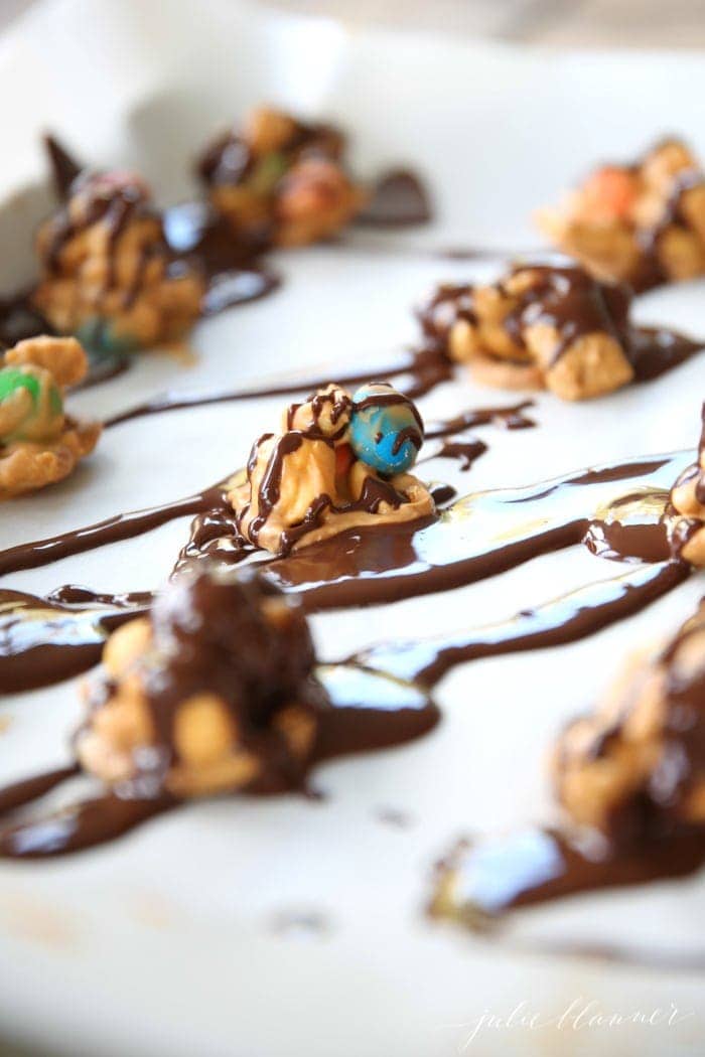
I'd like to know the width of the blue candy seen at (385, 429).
1 centimetre

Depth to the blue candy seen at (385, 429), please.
30 centimetres

